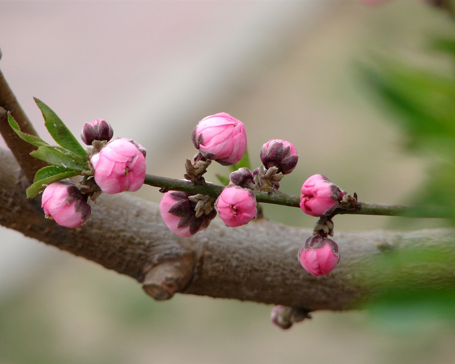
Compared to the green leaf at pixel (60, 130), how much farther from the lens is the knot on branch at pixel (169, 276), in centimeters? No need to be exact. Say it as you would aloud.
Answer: six centimetres
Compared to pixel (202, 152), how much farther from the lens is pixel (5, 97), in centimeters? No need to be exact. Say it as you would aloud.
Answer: three centimetres
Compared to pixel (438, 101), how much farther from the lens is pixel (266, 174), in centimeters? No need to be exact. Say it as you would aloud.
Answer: five centimetres
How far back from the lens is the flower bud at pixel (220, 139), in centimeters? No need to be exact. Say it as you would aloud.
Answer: eighteen centimetres
